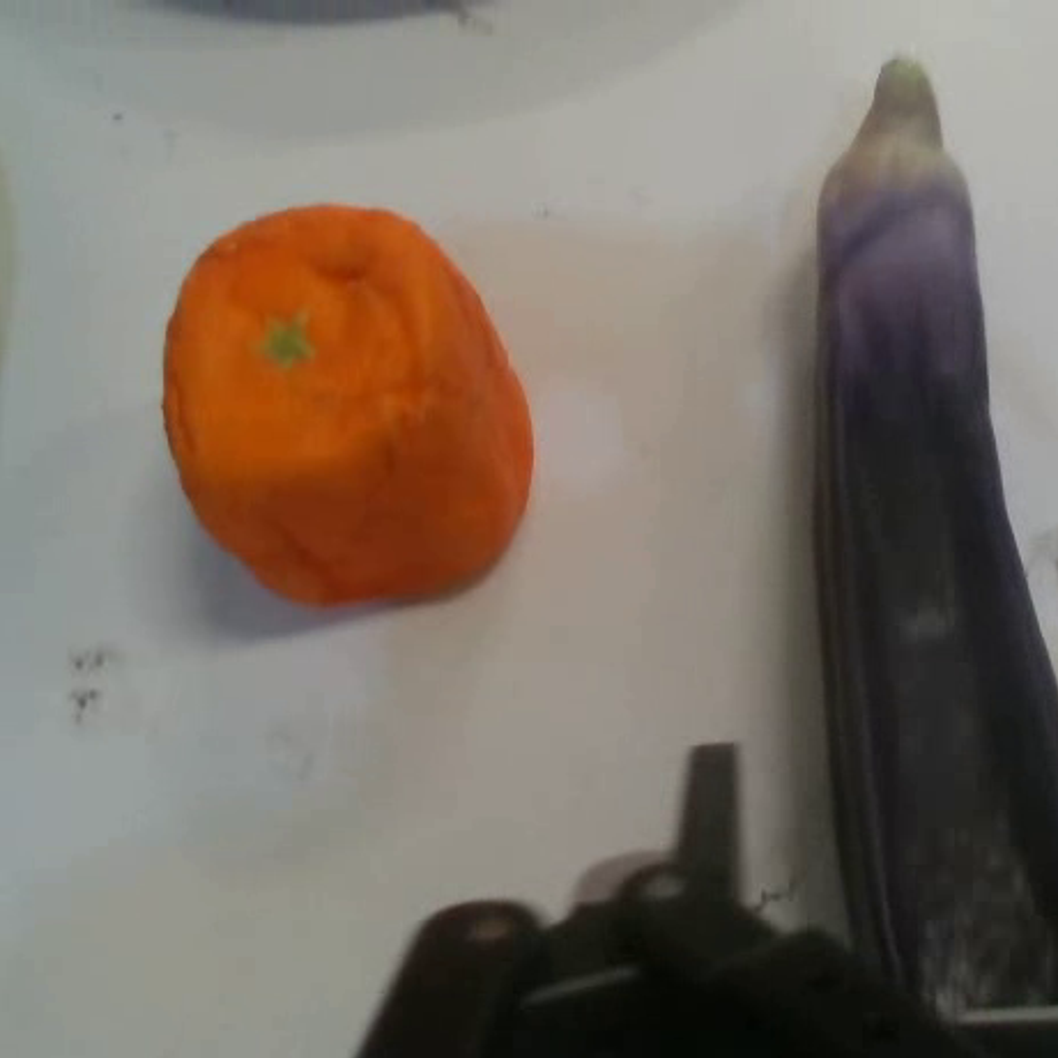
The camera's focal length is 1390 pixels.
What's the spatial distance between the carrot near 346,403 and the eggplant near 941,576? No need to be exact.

I get 10 cm.

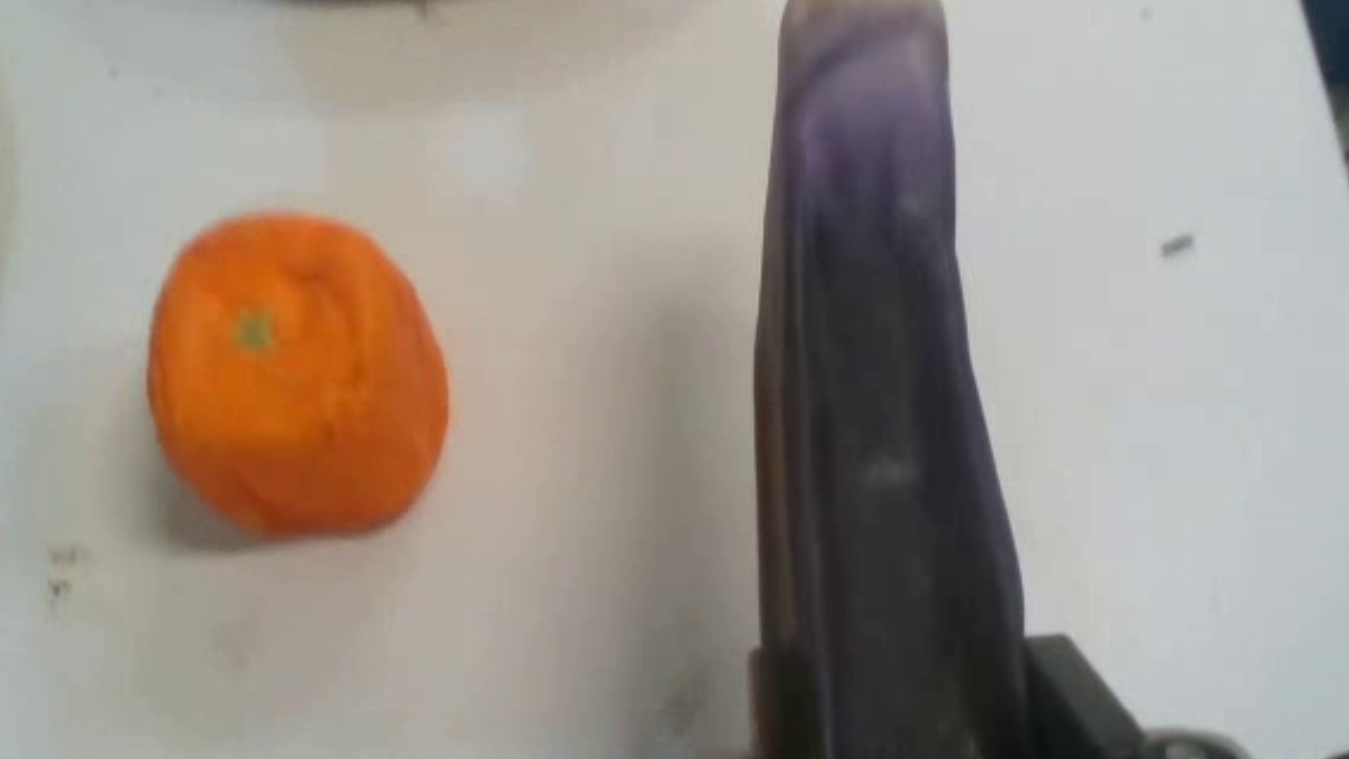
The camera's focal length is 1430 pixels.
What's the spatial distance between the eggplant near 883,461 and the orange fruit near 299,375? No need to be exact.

I get 14 cm.

